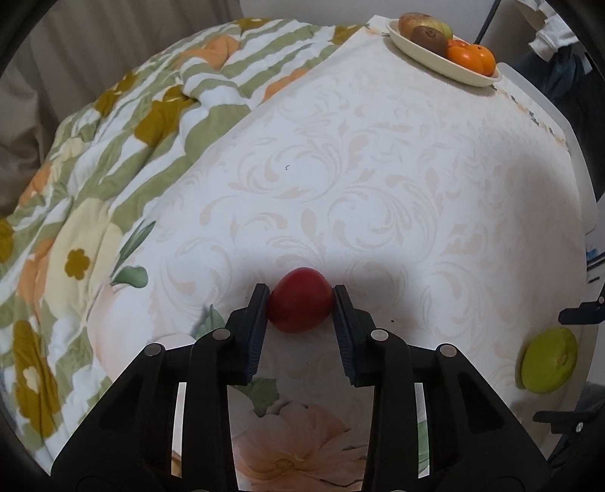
Input: Which object, the spot at [244, 110] or the spot at [299, 164], has more distance to the camera?
Output: The more distant is the spot at [244, 110].
Input: what is distance of the bench at [378, 159] to the camera
No need to be exact.
Output: It's roughly 16 cm from the lens.
Input: Range to the spot at [497, 186]? No need to be exact.
Output: About 15 cm.
Input: Answer this for the image: the spot at [312, 255] closer to the camera than the spot at [316, 167]? Answer yes or no.
Output: Yes.
Input: For this image, determine the depth of the spot at [375, 179]. No need to be exact.
Output: Approximately 16 cm.
Input: how far between the bench at [378, 159] and the spot at [312, 255]
No need to be exact.
Output: Best guess: 9 cm.
Input: Estimate depth: the spot at [324, 343]. No need to be exact.
Output: It's roughly 12 cm from the lens.
Input: Could you tell me how far apart the spot at [375, 179] and the spot at [497, 186] really are? No need to be exact.
Output: Approximately 13 cm.
